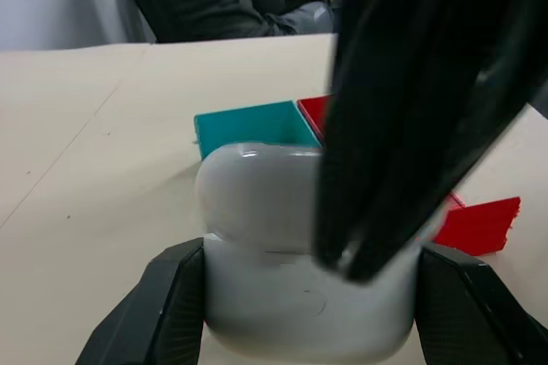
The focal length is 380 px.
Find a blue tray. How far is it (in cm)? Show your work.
Pixel: (287, 131)
Edges: (196, 134), (308, 123)
Apparent size = sqrt((308 - 196)^2 + (134 - 123)^2) = 113 px
Actual size ≈ 8.3 cm
Distance from the camera = focal length * actual size / apparent size = 380 * 8.3 / 113 = 27.9 cm
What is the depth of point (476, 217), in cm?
20.0
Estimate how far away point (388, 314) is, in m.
0.083
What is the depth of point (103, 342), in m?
0.062
